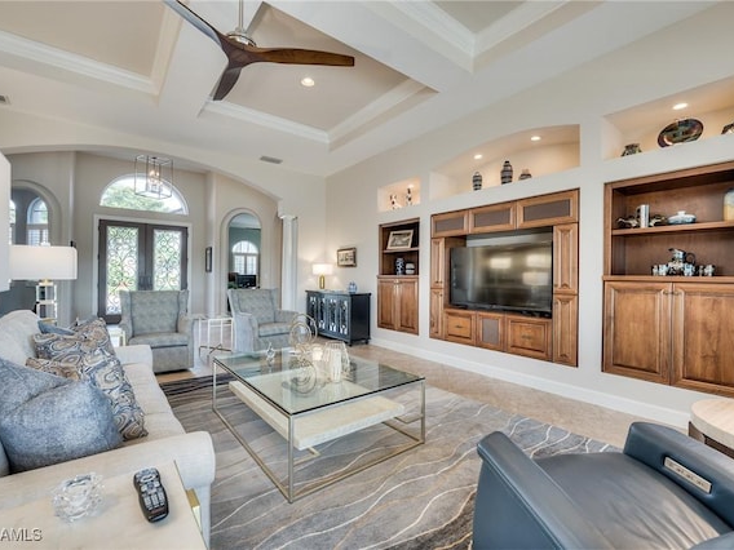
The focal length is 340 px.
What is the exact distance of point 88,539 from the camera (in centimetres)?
79

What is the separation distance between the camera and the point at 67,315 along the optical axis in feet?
21.1

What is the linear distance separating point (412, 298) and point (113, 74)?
15.0 ft

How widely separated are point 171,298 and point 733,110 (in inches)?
231

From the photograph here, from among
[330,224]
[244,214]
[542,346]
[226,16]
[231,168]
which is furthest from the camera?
[244,214]

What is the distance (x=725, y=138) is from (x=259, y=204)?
7.93 m

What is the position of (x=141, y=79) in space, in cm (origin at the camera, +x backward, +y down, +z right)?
(-394, -225, -259)

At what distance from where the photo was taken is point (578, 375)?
335 centimetres

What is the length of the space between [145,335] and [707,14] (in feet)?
19.3

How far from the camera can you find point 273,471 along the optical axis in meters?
2.04

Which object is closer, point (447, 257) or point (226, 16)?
point (226, 16)

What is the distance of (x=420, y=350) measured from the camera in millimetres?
4987

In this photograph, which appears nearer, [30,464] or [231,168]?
[30,464]

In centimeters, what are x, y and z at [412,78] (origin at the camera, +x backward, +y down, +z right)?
(-348, -199, 46)

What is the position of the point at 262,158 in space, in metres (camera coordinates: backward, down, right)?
(-5.92, -2.01, -1.79)

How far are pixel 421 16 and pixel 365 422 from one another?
3258 millimetres

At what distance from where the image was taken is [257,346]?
4378mm

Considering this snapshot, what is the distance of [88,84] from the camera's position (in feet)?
12.2

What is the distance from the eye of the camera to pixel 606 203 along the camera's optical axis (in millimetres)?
3172

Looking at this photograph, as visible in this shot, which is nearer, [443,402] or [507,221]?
[443,402]

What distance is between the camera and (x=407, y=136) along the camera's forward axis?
16.4ft

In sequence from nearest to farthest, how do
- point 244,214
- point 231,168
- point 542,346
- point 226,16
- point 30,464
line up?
point 30,464 → point 226,16 → point 542,346 → point 231,168 → point 244,214

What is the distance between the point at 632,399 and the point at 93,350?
3.93 metres
